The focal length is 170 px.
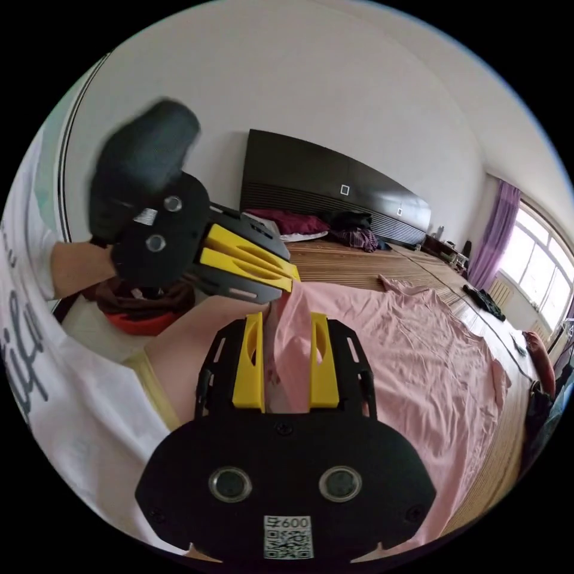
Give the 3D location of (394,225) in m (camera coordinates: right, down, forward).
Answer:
(1.591, -1.005, 2.075)

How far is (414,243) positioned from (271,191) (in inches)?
102.40

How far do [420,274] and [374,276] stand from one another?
0.660m

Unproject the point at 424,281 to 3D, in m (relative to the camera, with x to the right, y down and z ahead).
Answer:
(1.068, -0.094, 1.051)

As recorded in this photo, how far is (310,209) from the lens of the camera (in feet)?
5.375

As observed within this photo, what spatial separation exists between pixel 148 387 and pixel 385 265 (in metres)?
1.400

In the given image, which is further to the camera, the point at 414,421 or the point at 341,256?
the point at 341,256

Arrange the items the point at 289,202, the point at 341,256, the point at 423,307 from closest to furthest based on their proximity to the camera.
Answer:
the point at 423,307 < the point at 341,256 < the point at 289,202

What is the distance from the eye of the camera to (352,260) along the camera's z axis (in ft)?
3.472

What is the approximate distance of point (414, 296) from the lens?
0.778 meters

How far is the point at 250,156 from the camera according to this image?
121.5cm

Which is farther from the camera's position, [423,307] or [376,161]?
[376,161]

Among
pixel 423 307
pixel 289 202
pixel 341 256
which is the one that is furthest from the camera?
pixel 289 202

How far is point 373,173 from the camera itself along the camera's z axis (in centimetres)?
157.8

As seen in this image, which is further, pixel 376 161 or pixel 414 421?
pixel 376 161

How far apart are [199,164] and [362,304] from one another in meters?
1.753

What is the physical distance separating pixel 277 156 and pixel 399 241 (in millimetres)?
2170

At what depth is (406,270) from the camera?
115.0cm

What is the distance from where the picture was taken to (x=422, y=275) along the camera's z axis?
1.149 meters

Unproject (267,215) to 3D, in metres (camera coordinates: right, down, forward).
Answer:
(-0.139, -0.562, 1.132)

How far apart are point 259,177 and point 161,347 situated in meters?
1.575

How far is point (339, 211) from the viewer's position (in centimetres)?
152.2

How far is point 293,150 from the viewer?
126.8 centimetres
